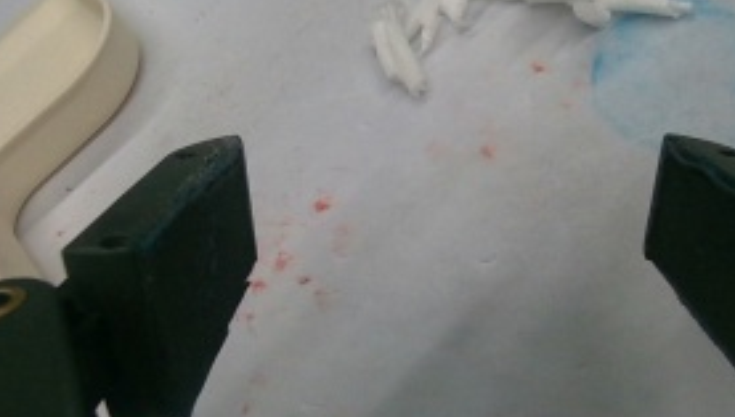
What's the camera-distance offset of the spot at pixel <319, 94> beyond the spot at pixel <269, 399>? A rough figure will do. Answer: Roughly 4 cm
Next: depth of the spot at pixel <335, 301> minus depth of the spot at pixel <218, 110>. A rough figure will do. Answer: Roughly -5 cm
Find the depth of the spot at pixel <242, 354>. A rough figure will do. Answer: Roughly 14 cm
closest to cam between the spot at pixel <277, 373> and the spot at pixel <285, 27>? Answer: The spot at pixel <277, 373>
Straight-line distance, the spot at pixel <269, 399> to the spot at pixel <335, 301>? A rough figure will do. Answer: Roughly 3 cm
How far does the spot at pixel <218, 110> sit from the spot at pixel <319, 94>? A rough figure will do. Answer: Roughly 4 cm
